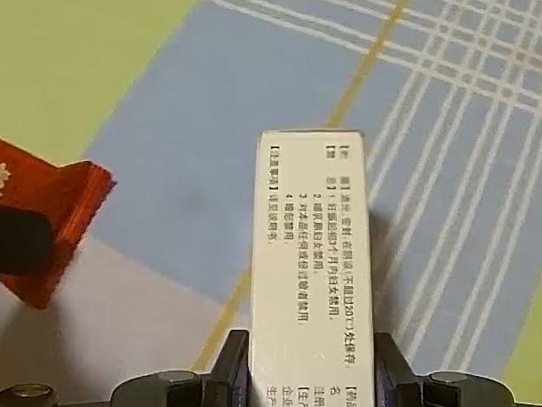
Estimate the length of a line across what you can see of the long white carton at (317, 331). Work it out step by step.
Actual size: about 2.3 cm
Opposite edges: (250, 331), (373, 331)
Size in the image = 373 - 250 = 123 px
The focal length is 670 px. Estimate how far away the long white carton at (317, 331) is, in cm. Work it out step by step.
Distance from the camera = focal length * actual size / size in the image = 670 * 2.3 / 123 = 12.5 cm
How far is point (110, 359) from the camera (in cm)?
18.0
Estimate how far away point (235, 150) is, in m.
0.21
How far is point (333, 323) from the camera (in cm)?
12.4
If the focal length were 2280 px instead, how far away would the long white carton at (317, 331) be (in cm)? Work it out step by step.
Distance from the camera = focal length * actual size / size in the image = 2280 * 2.3 / 123 = 42.6 cm
